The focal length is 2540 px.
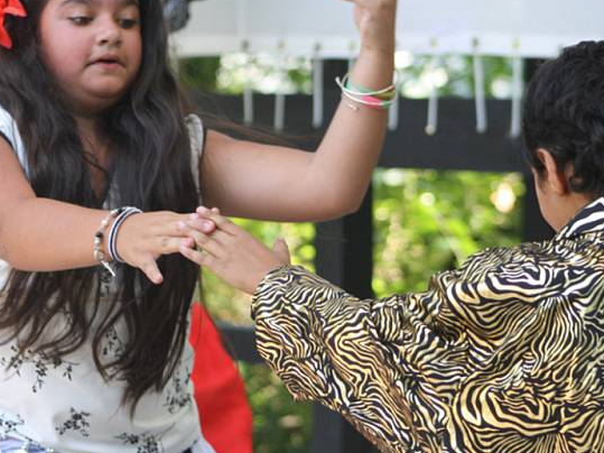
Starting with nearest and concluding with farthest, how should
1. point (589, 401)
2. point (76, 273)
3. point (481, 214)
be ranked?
point (589, 401)
point (76, 273)
point (481, 214)

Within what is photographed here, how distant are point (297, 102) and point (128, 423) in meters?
2.78

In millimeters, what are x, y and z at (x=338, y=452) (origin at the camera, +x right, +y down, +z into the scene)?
(96, 588, 6622)

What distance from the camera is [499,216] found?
9.72 m

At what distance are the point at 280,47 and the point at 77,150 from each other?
2.71m

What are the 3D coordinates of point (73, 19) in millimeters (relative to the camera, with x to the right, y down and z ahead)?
(-341, -308, 3786)

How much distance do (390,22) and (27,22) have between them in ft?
2.03

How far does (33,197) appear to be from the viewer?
349 centimetres

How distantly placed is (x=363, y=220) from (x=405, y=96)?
456 millimetres

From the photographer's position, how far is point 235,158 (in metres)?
4.05

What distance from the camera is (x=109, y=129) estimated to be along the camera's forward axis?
394cm

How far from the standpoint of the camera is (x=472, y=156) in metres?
6.10

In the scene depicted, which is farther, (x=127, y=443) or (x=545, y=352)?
(x=127, y=443)

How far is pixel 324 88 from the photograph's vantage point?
6548 mm

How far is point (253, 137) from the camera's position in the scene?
4573 mm

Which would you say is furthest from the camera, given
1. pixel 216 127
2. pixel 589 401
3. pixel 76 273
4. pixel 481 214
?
pixel 481 214

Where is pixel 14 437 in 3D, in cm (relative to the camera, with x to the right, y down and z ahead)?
(-43, 31, 378)

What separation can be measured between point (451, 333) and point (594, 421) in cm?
25

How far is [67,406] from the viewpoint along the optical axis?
3.78 metres

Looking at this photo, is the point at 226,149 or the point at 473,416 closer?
the point at 473,416

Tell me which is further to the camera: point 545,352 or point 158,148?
point 158,148

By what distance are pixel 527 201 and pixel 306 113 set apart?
1.10m

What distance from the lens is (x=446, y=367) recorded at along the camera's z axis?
3.18 metres
